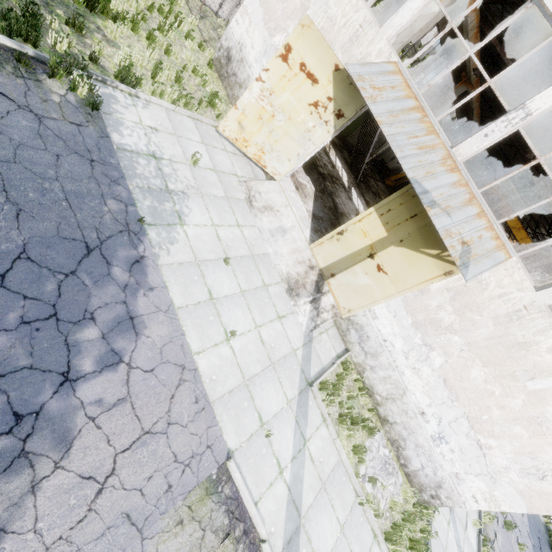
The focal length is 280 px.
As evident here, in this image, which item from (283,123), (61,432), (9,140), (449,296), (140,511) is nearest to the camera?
(61,432)

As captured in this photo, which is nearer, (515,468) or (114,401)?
(114,401)

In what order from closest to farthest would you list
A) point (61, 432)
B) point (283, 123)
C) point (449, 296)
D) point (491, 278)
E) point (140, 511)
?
point (61, 432) < point (140, 511) < point (491, 278) < point (449, 296) < point (283, 123)

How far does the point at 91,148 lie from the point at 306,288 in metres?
6.74

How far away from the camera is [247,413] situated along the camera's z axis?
19.3 ft

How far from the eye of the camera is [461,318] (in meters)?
7.61

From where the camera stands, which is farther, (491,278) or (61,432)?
(491,278)

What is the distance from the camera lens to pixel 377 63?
289 inches

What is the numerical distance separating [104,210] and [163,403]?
3.85 meters

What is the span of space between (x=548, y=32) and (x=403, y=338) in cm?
1333

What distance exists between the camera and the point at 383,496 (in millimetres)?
7746

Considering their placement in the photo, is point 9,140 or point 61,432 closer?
point 61,432

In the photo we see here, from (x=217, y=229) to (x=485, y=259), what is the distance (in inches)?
261

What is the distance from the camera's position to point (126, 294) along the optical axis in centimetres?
510

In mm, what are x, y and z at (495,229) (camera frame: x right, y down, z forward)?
(5427, -1141, 6824)

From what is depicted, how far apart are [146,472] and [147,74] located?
32.9 feet

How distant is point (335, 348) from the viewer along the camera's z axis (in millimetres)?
9289

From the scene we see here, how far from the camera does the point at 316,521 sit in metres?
5.97

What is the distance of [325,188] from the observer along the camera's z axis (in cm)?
1405

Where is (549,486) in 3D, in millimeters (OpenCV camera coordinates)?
(6895, 5288, 6949)

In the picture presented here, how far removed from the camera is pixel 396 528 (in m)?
7.44

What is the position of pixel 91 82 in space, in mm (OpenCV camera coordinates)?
(-4412, -4640, 6613)

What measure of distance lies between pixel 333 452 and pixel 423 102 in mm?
9625
